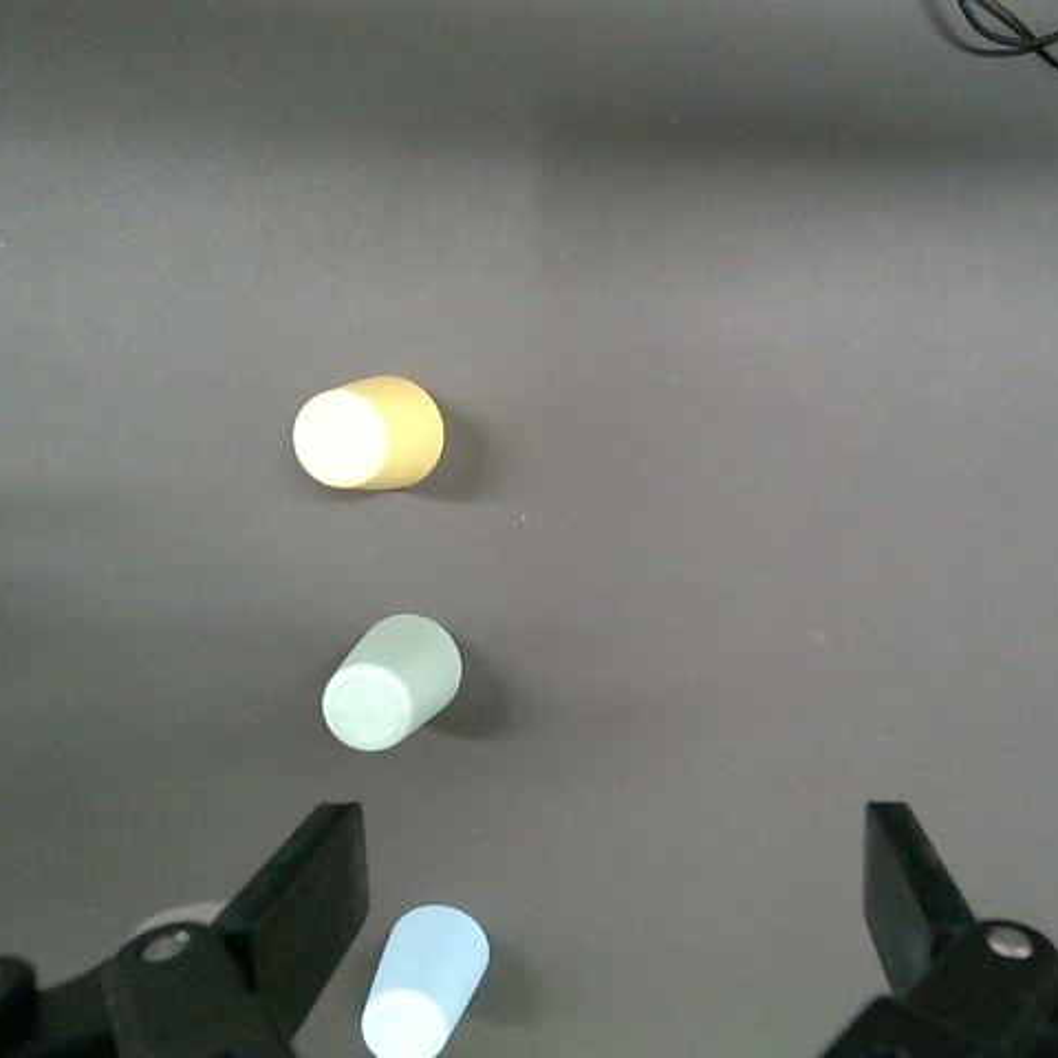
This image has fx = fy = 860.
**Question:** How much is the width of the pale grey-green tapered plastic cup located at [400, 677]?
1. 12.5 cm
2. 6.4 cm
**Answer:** 2

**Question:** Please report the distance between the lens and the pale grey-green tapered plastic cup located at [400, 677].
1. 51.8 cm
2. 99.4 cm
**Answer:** 1

